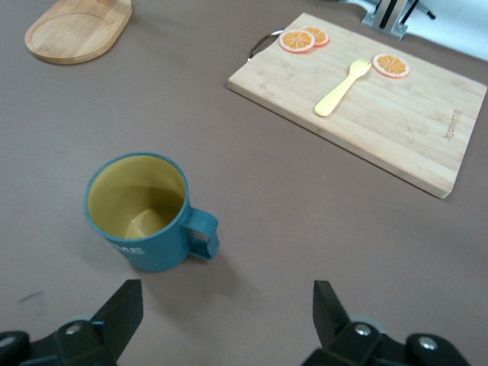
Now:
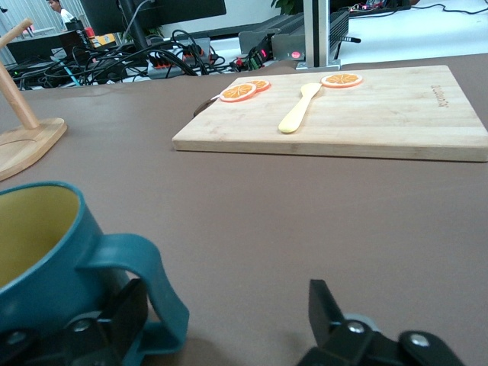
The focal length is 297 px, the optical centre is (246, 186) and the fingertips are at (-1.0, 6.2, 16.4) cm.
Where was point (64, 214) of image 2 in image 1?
[170, 184]
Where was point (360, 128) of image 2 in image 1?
[374, 134]
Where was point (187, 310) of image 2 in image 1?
[218, 241]
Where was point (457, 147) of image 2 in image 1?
[426, 182]
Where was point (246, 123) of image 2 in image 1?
[292, 88]
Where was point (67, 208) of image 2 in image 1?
[174, 182]
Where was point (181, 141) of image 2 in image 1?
[234, 84]
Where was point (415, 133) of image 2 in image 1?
[408, 158]
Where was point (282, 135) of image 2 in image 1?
[315, 116]
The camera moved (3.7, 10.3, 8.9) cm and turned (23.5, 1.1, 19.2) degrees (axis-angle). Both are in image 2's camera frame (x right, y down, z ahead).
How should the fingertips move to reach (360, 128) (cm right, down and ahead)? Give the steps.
Match in image 1: (374, 134)
Lens distortion: small
Corrected for the turn = (374, 134) rotated by (-23.5, -1.1, -19.2) degrees = (362, 217)
Shift in y = 217 - 128 = 89 px
Pixels from centre = 217 - 186 = 31 px
Depth = (focal length * move down - pixels from centre * move ahead) / shift = (297 * 10.3 - 31 * 8.9) / 89 = (3059.1 - 275.9) / 89 = 2783.2 / 89 = 31.3 cm
Right of the camera = (x - centre x) * depth / focal length = (360 - 246) * 31.3 / 297 = 12.0 cm
Down from the camera = (y - centre y) * depth / focal length = (128 - 186) * 31.3 / 297 = -6.1 cm
Offset = (right, down, depth) - fingertips = (12.0, -6.1, 31.3) - (-1.0, 6.2, 16.4) = (13.0, -12.3, 14.9) cm
Between the fingers? no
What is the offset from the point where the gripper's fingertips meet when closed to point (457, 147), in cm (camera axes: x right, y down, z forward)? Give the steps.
Match in image 1: (426, 182)
Lens distortion: small
Corrected for the turn = (426, 182) rotated by (-23.5, -1.1, -19.2) degrees = (434, 244)
Shift in y = 244 - 147 = 97 px
Pixels from centre = 244 - 186 = 58 px
Depth = (focal length * move down - pixels from centre * move ahead) / shift = (297 * 10.3 - 58 * 8.9) / 97 = (3059.1 - 516.2) / 97 = 2542.9 / 97 = 26.2 cm
Right of the camera: about 18.8 cm
Down from the camera: about -3.5 cm
Offset = (right, down, depth) - fingertips = (18.8, -3.5, 26.2) - (-1.0, 6.2, 16.4) = (19.8, -9.7, 9.8) cm
Between the fingers? no
